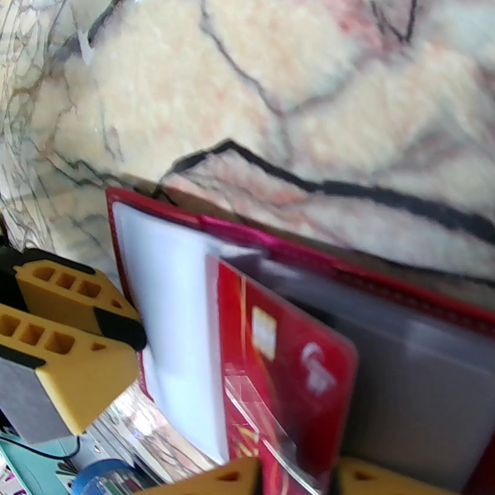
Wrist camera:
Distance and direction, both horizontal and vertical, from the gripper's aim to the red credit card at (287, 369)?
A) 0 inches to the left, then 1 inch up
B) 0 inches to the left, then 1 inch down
A)
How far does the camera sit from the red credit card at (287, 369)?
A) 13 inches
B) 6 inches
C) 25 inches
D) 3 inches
D)
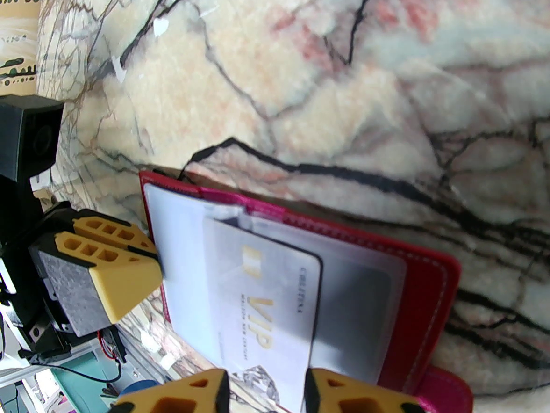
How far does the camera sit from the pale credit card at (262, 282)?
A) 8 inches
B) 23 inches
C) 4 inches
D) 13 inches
C)
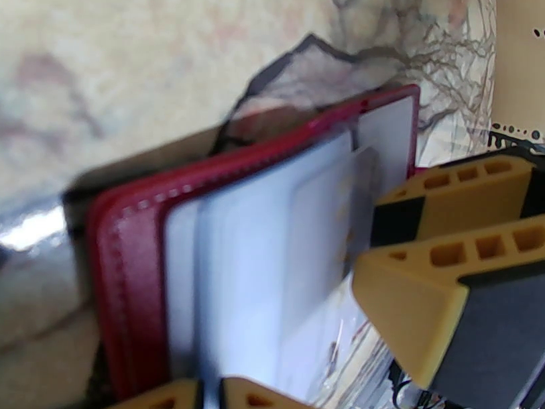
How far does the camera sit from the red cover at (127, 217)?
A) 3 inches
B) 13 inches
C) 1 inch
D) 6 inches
A)
